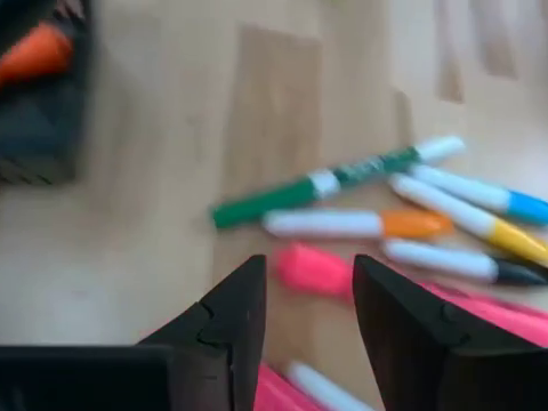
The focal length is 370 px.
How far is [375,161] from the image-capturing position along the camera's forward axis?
18.2 centimetres

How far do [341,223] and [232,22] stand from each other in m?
0.130

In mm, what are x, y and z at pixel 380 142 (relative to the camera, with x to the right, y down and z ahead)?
(56, -33, 195)

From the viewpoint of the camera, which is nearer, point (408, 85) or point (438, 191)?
point (438, 191)

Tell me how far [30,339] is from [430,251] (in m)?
0.165

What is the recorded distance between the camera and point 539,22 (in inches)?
10.09

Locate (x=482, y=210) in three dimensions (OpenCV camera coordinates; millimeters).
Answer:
(108, 3, 189)

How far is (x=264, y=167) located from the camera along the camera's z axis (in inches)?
6.98

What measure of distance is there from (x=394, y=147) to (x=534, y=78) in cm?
12.3

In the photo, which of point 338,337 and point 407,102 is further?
point 407,102

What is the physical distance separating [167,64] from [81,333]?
0.431ft

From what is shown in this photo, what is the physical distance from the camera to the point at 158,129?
0.175 meters

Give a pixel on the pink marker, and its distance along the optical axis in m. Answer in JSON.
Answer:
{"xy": [313, 272], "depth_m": 0.149}

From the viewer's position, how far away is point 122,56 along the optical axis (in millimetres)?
186

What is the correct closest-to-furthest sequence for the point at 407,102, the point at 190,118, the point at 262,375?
the point at 262,375, the point at 190,118, the point at 407,102

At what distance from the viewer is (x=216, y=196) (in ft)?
0.550

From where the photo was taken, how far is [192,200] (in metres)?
0.165

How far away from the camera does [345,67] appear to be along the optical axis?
21.0cm
